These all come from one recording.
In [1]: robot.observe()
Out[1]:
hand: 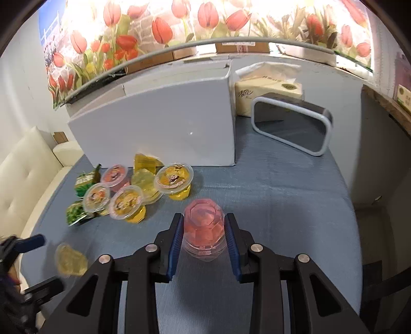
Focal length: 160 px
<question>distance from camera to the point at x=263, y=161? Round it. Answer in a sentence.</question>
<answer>The camera's distance to the point at x=263, y=161 comes out to 21 cm.</answer>
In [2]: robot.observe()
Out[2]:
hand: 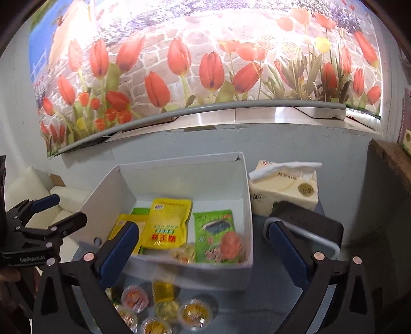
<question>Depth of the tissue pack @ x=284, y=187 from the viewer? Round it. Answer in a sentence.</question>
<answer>The tissue pack @ x=284, y=187 has a depth from the camera of 25 cm.</answer>
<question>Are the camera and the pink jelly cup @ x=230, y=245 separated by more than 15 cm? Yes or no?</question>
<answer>Yes.</answer>
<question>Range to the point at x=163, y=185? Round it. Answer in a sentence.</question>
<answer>The point at x=163, y=185 appears at a camera distance of 35 cm.</answer>
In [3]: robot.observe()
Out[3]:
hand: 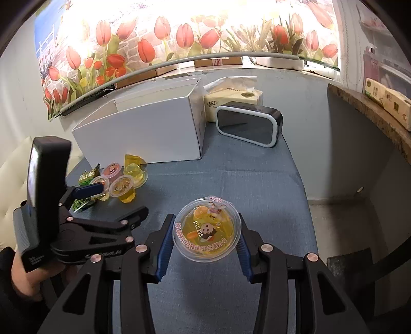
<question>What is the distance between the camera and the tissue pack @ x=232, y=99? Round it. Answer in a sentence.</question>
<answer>The z-distance from the camera to the tissue pack @ x=232, y=99 is 33 cm.</answer>
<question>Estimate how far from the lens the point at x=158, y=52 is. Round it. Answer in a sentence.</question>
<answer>From where the picture was taken, the point at x=158, y=52 is about 40 cm away.</answer>
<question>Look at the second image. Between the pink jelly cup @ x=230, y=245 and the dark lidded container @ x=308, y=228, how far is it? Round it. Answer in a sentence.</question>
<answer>The 3D distance between the dark lidded container @ x=308, y=228 and the pink jelly cup @ x=230, y=245 comes to 13 cm.</answer>
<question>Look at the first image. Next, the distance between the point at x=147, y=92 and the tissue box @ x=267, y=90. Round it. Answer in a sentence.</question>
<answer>The estimated distance from the tissue box @ x=267, y=90 to the point at x=147, y=92 is 21 cm.</answer>
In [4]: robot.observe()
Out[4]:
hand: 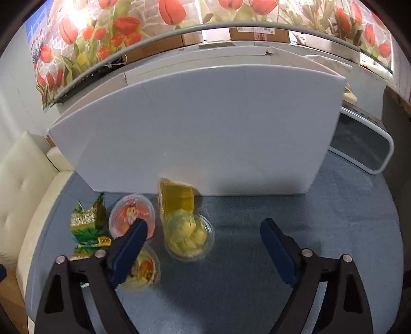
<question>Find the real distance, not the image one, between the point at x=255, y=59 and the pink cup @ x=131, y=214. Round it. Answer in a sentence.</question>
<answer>The actual distance between the point at x=255, y=59 and the pink cup @ x=131, y=214 is close to 29 cm.</answer>
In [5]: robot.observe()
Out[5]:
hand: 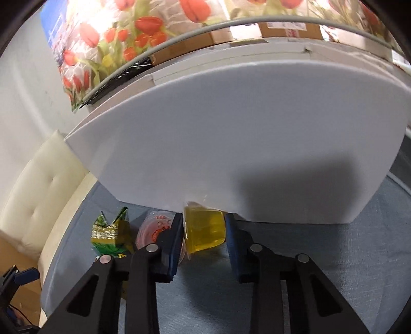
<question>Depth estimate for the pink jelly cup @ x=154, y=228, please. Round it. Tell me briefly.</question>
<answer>The pink jelly cup @ x=154, y=228 sits 13 cm from the camera.</answer>
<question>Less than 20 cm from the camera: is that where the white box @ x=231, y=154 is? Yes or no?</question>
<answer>Yes.</answer>
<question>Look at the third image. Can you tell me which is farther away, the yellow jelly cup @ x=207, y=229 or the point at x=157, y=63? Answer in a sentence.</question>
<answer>As for the yellow jelly cup @ x=207, y=229 and the point at x=157, y=63, the farther away is the point at x=157, y=63.</answer>
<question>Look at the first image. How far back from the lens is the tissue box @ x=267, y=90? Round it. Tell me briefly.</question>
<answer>The camera depth at the tissue box @ x=267, y=90 is 24 cm.</answer>
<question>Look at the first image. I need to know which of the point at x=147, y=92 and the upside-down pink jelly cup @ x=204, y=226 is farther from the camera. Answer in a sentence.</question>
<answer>Between the point at x=147, y=92 and the upside-down pink jelly cup @ x=204, y=226, the more distant from the lens is the point at x=147, y=92.</answer>
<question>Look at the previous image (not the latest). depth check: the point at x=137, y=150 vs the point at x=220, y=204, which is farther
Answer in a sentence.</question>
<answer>In terms of distance to the camera, between the point at x=137, y=150 and the point at x=220, y=204 the larger belongs to the point at x=220, y=204.</answer>
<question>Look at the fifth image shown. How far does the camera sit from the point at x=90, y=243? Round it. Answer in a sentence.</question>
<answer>The distance from the camera to the point at x=90, y=243 is 17 cm.</answer>
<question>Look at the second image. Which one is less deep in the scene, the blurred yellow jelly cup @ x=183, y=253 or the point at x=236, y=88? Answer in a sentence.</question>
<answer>When the blurred yellow jelly cup @ x=183, y=253 and the point at x=236, y=88 are compared by distance to the camera, the closer is the blurred yellow jelly cup @ x=183, y=253.</answer>
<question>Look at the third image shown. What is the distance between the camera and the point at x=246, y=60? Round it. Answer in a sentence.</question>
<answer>From where the picture was taken, the point at x=246, y=60 is about 56 cm away.</answer>
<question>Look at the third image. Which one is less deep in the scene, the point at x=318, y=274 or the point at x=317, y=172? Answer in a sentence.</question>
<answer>For the point at x=318, y=274 versus the point at x=317, y=172, closer to the camera is the point at x=318, y=274.</answer>
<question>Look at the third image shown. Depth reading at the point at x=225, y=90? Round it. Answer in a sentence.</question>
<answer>Seen from the camera, the point at x=225, y=90 lies at a depth of 34 cm.</answer>
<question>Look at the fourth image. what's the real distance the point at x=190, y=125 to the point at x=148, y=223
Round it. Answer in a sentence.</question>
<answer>The actual distance between the point at x=190, y=125 and the point at x=148, y=223 is close to 8 cm.</answer>
